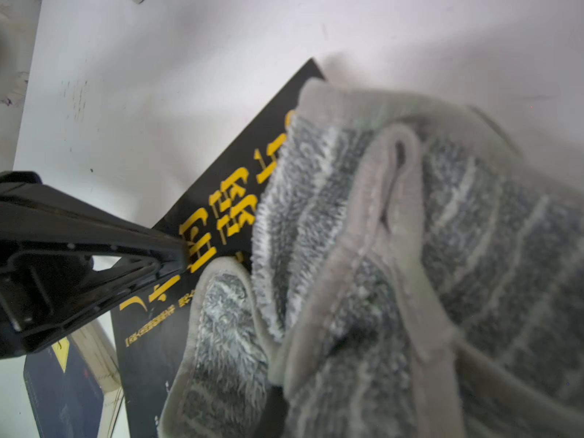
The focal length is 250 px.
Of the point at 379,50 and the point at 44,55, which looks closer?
the point at 379,50

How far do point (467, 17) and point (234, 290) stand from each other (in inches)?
5.45

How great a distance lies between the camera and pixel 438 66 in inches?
3.49

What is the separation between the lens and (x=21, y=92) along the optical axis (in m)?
0.49

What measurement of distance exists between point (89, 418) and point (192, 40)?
0.28 meters

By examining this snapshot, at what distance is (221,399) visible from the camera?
4.29 inches

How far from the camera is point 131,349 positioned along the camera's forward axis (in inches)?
6.69

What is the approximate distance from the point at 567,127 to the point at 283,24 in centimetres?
12.5

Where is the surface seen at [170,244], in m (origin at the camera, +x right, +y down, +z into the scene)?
(-0.062, 0.012, 0.129)

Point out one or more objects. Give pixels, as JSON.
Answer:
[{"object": "cloth", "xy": [444, 265]}]

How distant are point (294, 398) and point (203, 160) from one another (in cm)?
13.2

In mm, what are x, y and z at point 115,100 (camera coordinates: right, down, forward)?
(-166, -105, 238)

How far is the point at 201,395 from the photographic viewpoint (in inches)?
4.45

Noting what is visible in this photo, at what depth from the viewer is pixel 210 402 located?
11.0cm

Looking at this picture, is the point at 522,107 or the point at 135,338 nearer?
the point at 522,107

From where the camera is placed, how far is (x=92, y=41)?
0.28 meters

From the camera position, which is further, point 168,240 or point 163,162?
point 163,162

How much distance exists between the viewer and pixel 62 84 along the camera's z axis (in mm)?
328
